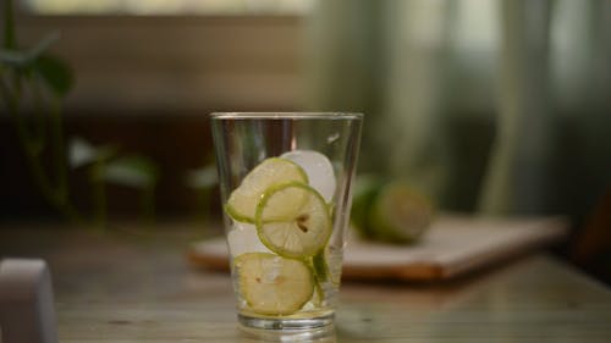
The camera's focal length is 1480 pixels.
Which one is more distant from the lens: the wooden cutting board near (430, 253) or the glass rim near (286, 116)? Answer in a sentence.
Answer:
Ranking the wooden cutting board near (430, 253) and the glass rim near (286, 116) by depth, the farther comes out as the wooden cutting board.
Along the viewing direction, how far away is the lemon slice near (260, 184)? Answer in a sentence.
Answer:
From where the picture was taken, the lemon slice near (260, 184) is about 0.834m away.
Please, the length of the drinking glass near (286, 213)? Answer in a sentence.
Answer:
A ruler laid along the drinking glass near (286, 213) would read about 0.124m.
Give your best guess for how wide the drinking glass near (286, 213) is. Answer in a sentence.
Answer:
To grasp the drinking glass near (286, 213), the gripper must open about 0.071m.
